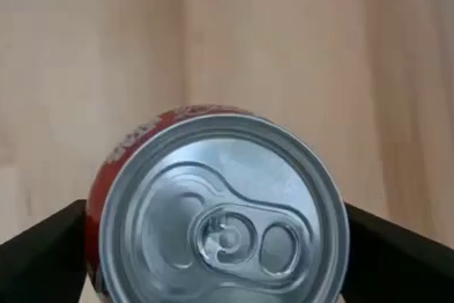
Input: how far from the can at pixel x=218, y=222 are the gripper tips right now
Reply in plain English.
Output: That's about 29 millimeters.
